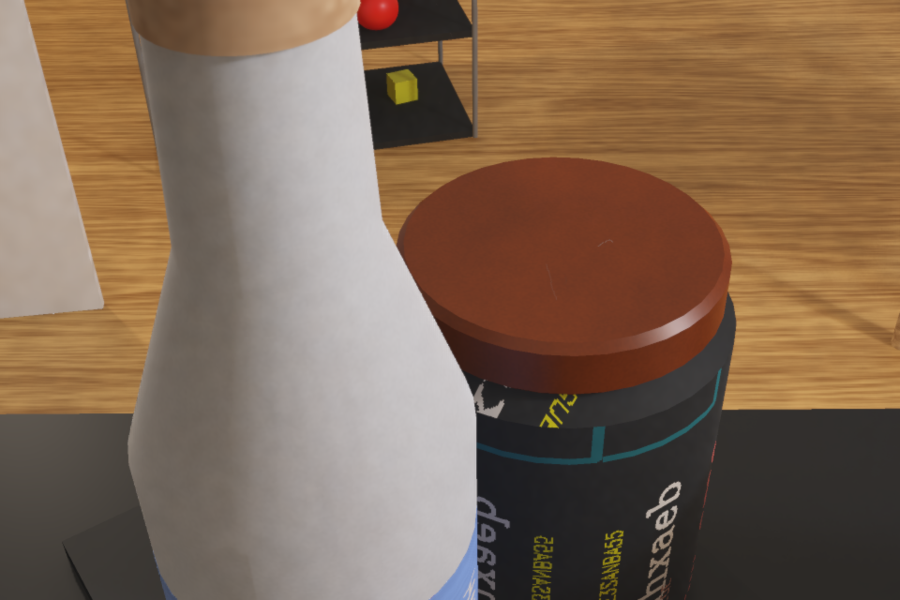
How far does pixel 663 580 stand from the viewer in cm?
29.5

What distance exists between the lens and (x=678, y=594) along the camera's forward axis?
0.310 metres

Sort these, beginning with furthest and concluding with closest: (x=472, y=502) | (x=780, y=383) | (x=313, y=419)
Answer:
(x=780, y=383), (x=472, y=502), (x=313, y=419)

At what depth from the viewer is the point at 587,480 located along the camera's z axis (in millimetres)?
257

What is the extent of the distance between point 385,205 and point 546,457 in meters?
1.528

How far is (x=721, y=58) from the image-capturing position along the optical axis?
214.4 centimetres

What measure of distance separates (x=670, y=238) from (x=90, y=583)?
19.6 centimetres

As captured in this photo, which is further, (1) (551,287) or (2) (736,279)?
(2) (736,279)

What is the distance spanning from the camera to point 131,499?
14.37 inches

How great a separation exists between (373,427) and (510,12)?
7.366ft

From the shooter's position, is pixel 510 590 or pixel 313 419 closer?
pixel 313 419

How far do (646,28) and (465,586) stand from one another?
7.115ft

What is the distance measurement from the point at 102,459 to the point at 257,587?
220 mm

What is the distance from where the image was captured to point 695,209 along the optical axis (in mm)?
277

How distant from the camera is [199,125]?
14.4cm

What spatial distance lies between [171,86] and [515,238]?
0.448 ft

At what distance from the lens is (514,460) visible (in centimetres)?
25.6

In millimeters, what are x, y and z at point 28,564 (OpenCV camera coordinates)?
(-129, 81, 345)

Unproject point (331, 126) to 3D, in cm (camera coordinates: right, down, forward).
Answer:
(-1.6, -2.3, 14.8)

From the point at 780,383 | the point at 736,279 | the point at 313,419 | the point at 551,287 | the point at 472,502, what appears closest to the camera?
the point at 313,419

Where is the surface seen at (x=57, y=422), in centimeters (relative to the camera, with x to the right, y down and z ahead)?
(-13.7, 4.3, 39.4)

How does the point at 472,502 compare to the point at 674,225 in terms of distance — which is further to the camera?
the point at 674,225

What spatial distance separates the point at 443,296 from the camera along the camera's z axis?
0.826 ft
